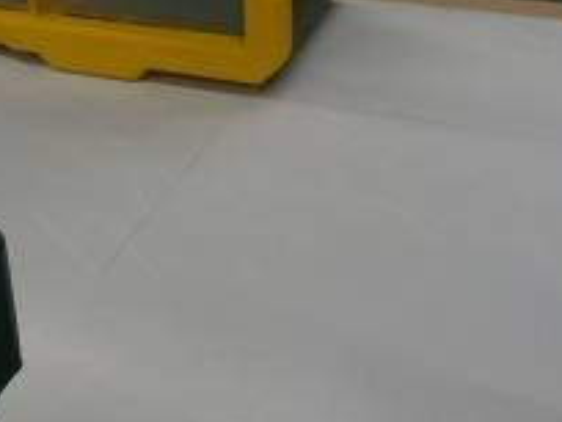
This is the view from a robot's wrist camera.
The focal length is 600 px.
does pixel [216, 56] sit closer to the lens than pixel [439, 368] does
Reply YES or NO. NO
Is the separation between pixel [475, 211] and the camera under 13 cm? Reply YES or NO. NO
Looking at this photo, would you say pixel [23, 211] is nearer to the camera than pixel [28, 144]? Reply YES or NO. YES
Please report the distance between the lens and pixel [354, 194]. 23.2 cm
